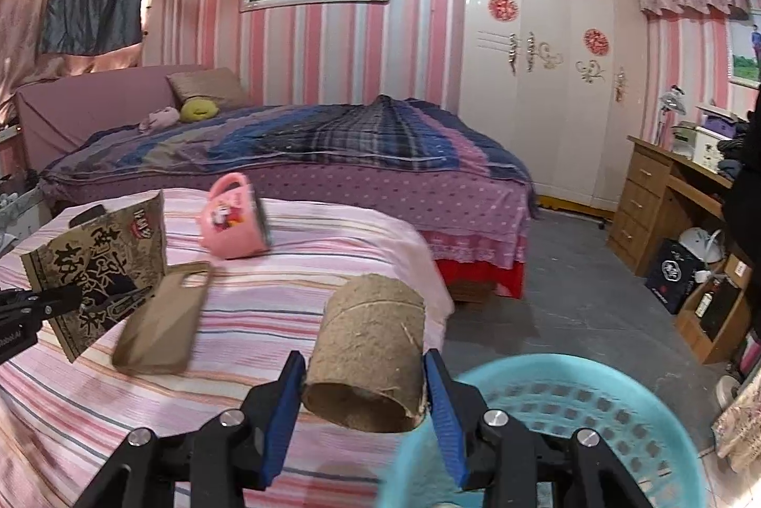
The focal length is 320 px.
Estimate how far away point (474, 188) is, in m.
0.803
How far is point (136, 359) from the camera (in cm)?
20.6
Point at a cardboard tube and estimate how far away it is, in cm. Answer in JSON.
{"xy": [369, 353], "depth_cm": 11.5}
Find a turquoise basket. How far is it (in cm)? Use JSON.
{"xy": [624, 401], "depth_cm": 18.8}
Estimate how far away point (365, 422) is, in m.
0.127
